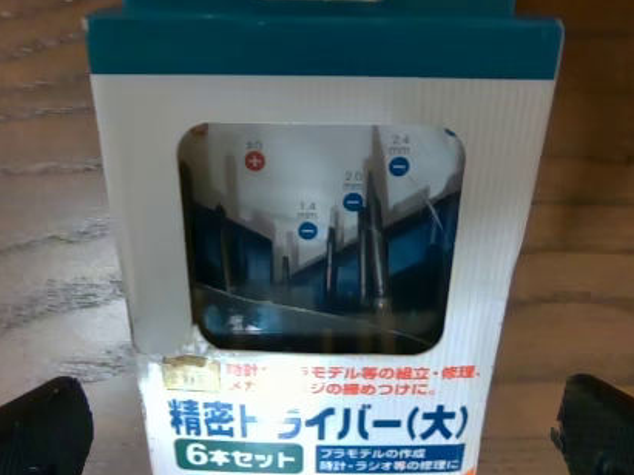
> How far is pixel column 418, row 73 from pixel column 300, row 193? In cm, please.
Approx. 3.5 centimeters.
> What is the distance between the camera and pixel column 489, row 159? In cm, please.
Approx. 8.5 centimeters.
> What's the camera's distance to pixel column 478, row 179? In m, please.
Approx. 0.087 meters.
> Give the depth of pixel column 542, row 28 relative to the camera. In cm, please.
Approx. 7.7 centimeters.
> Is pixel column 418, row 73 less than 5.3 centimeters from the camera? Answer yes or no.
No.
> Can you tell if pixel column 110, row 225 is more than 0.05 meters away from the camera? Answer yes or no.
Yes.
